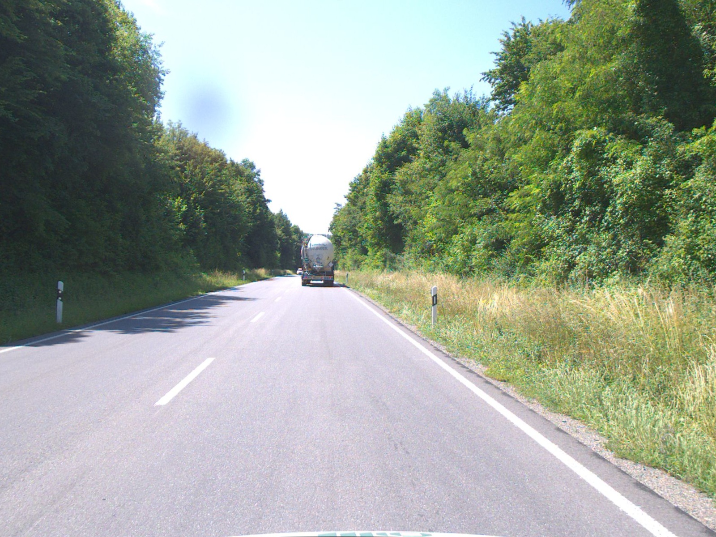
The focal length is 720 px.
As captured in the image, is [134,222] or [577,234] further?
[134,222]

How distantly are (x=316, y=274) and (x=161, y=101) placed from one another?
2056 cm

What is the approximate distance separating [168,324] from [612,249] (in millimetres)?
11975

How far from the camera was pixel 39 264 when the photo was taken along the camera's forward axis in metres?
28.2

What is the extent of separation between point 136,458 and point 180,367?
5.33 metres

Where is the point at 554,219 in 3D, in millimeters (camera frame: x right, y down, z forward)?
(5988, -1432, 22227)

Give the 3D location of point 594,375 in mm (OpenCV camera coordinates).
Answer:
(2716, 1171, 8373)

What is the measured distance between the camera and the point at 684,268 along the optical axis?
14.7 metres

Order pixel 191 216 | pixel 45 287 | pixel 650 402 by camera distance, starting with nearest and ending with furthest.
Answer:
1. pixel 650 402
2. pixel 45 287
3. pixel 191 216

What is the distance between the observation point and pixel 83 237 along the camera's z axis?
32.6 metres

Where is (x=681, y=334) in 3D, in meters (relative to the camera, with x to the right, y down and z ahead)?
(4.44, 0.87, 10.05)

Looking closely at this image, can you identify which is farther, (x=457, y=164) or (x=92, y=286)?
(x=457, y=164)

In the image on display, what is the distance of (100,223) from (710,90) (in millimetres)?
27860

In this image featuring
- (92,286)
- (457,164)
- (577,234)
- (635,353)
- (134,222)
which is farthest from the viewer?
(134,222)

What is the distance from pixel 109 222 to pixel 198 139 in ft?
147

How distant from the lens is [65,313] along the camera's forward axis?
2147 centimetres

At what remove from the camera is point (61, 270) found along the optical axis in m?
30.5

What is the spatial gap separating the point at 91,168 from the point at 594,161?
24680 millimetres

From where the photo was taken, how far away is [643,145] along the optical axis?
1838 cm

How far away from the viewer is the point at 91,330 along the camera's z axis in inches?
669

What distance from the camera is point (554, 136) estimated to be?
22.4 m

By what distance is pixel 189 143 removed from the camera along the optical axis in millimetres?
71074

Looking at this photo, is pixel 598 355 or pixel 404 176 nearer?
pixel 598 355
